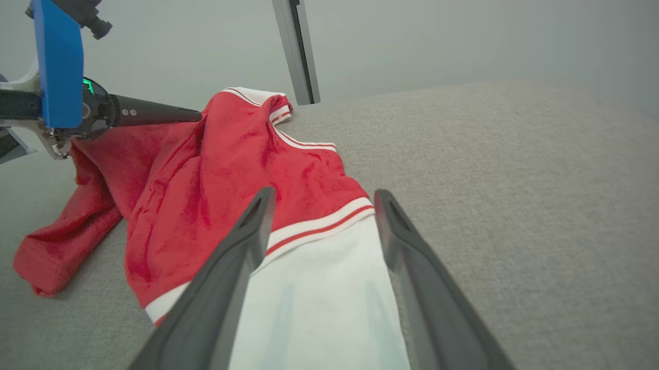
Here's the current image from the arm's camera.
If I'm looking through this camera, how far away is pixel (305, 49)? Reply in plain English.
The depth of pixel (305, 49) is 582 millimetres.
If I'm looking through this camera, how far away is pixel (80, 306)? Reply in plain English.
The depth of pixel (80, 306) is 161 millimetres.
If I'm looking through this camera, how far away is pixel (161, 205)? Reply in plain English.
The depth of pixel (161, 205) is 185 millimetres.
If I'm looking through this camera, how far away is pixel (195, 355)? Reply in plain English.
The depth of pixel (195, 355) is 50 millimetres.
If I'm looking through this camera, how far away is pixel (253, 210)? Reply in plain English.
The depth of pixel (253, 210) is 91 millimetres.
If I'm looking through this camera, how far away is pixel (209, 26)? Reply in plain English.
The depth of pixel (209, 26) is 557 millimetres.
